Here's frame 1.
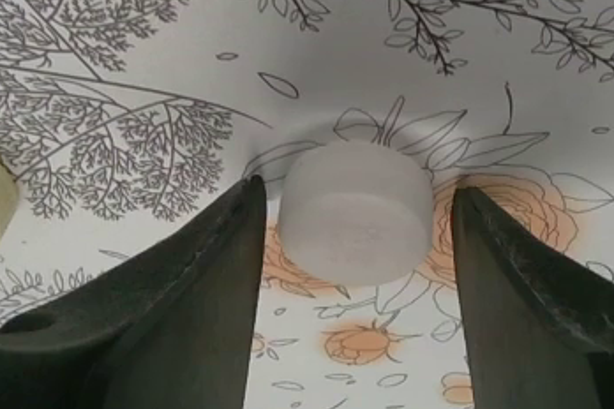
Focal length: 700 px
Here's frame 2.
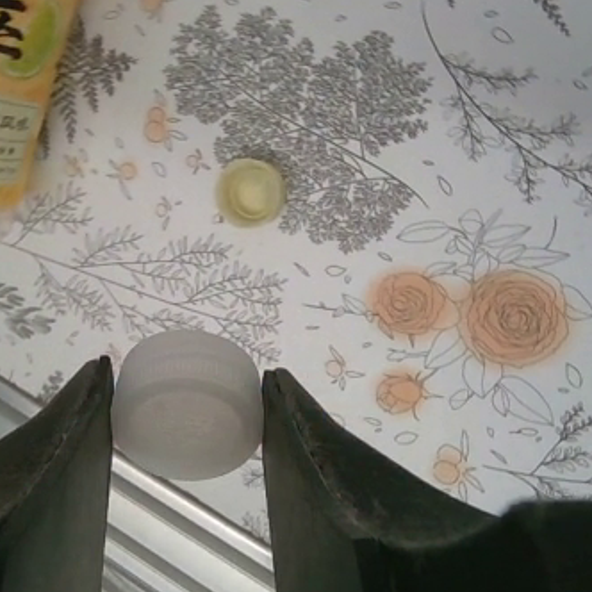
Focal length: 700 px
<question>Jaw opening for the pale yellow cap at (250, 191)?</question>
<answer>0.031 metres</answer>
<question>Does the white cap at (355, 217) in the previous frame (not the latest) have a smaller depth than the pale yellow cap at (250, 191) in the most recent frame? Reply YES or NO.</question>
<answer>YES</answer>
